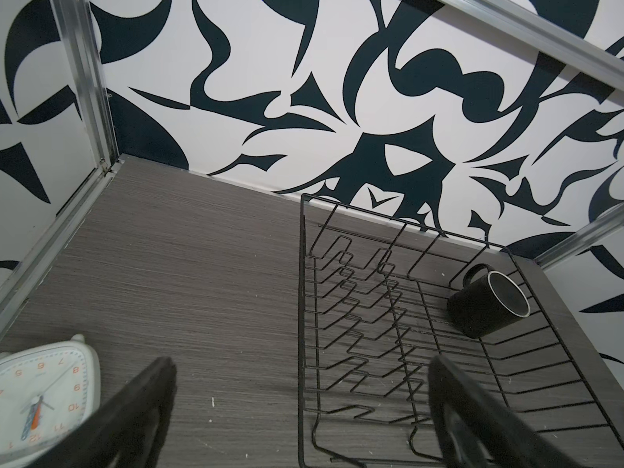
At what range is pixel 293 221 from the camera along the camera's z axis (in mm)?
559

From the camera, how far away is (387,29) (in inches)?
15.91

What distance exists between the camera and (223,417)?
1.061 feet

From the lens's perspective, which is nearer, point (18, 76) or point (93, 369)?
point (93, 369)

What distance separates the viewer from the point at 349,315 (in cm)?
46.2

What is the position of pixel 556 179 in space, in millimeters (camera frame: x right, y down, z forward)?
(574, -122, 640)

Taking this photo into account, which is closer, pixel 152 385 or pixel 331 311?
pixel 152 385

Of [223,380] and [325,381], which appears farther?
[325,381]

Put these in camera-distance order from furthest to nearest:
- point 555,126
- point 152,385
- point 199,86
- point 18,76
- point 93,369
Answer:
point 555,126, point 199,86, point 18,76, point 93,369, point 152,385

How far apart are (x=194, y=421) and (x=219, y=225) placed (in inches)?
11.27

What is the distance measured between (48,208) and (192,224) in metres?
0.23

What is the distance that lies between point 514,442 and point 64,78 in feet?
1.97

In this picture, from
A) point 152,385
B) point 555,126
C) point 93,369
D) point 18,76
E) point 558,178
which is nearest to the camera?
point 152,385

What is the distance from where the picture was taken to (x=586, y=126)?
1.788ft

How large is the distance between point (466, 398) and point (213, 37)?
0.50 meters

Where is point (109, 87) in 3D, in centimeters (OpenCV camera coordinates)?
(-36.1, -24.4, 43.6)

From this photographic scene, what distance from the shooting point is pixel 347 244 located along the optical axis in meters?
0.57

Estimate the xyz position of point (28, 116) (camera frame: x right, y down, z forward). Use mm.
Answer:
(-392, -152, 333)

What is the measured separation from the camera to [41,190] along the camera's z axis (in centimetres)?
38.6

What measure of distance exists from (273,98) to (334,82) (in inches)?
4.41

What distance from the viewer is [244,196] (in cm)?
55.0

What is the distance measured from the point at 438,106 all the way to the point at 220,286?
500 millimetres

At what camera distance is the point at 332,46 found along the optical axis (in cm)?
41.7
